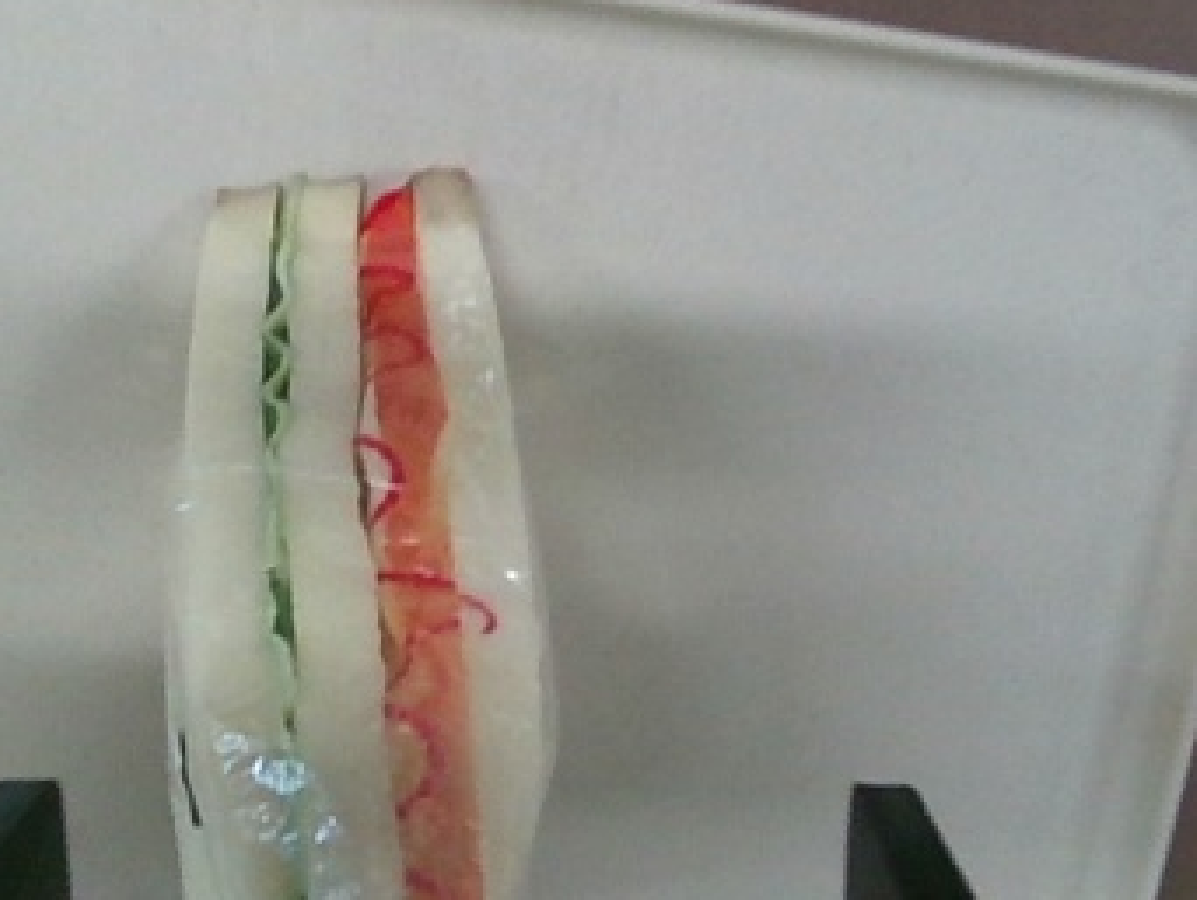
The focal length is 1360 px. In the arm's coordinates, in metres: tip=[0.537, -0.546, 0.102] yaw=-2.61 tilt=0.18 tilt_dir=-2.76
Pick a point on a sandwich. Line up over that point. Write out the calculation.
Sandwich: at (355, 604)
Spot straight below the gripper: (449, 726)
Error right in the image ≈ -0.012 m
Error up in the image ≈ 0.017 m
Image right, in the arm's axes = (cos(yaw), sin(yaw)) = (cos(-2.61), sin(-2.61)) = (-0.862, -0.507)
Image up, in the arm's axes = (-sin(yaw), cos(yaw)) = (0.507, -0.862)
Move = error right × image right + error up × image up = -0.012 × (-0.862, -0.507) + 0.017 × (0.507, -0.862) = (0.019, -0.009) m
Goal = tip + move = (0.537, -0.546) + (0.019, -0.009) = (0.556, -0.555) m
Distance to move = √(0.019² + (-0.009)²) = 0.021 m
Lined up to begin with (within 0.02 m)? 0.021 ≥ 0.02, so no
